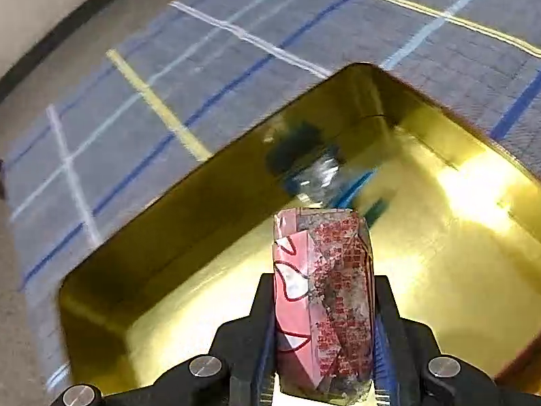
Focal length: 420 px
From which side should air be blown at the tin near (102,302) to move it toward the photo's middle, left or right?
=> left
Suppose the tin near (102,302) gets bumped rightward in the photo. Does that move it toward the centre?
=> yes
